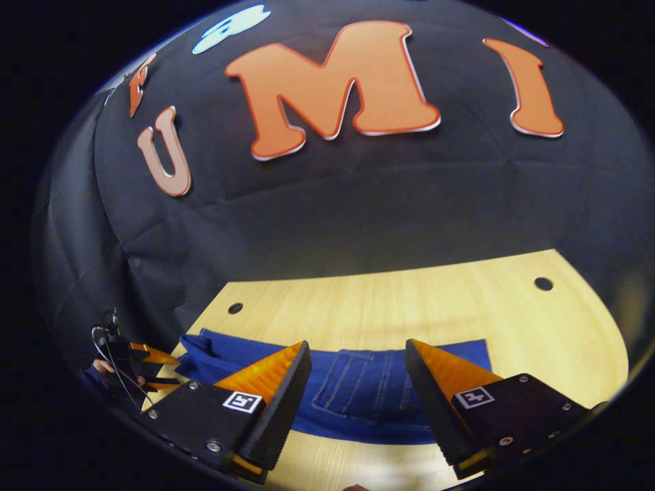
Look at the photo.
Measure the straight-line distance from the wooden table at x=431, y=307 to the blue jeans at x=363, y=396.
253 mm
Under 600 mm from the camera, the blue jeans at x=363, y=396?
Yes
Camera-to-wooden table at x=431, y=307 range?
405 mm
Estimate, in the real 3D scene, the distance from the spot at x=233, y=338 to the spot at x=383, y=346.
353 mm
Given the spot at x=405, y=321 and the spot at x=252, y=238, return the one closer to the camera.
The spot at x=405, y=321
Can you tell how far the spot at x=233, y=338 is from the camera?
453 mm
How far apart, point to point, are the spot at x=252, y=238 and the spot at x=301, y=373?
484 mm
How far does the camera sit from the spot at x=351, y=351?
360 mm
